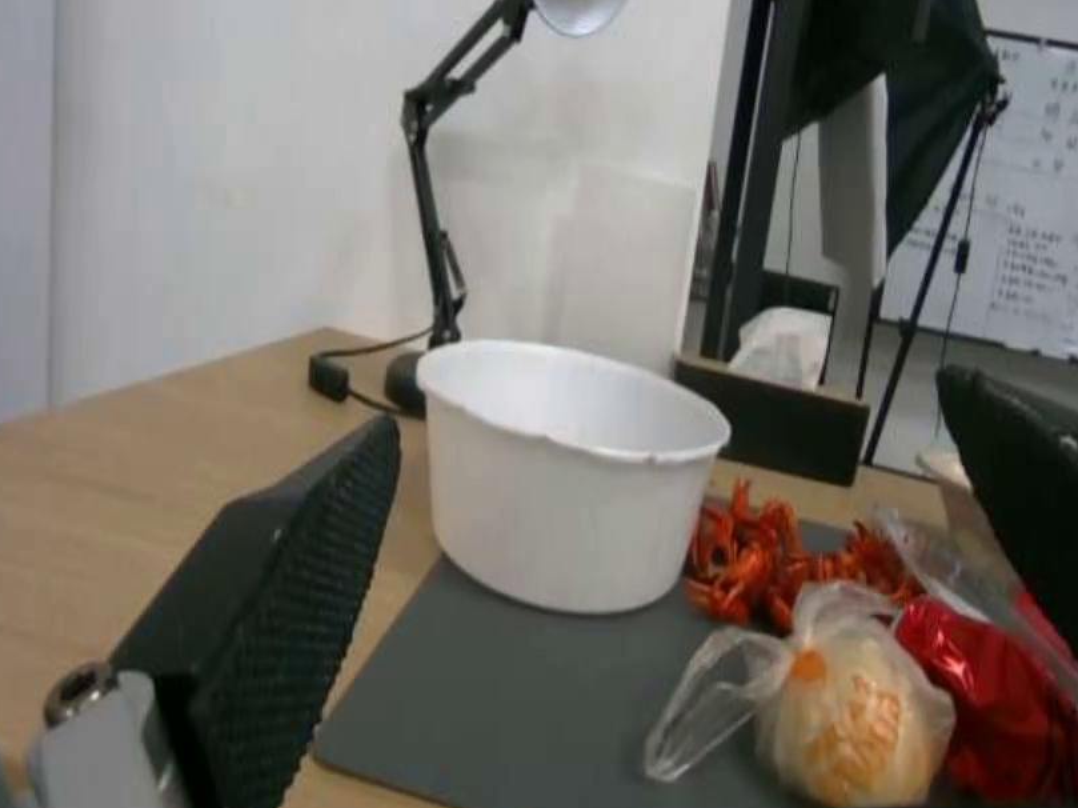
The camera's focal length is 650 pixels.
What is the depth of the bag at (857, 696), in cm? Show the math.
Actual size: about 12.4 cm
Opposite edges: (685, 671), (953, 711)
Apparent size = sqrt((953 - 685)^2 + (711 - 671)^2) = 271 px
Distance = focal length * actual size / apparent size = 650 * 12.4 / 271 = 29.7 cm
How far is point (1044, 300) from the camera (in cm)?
248.6
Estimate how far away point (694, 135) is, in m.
0.82
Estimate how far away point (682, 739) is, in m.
0.30
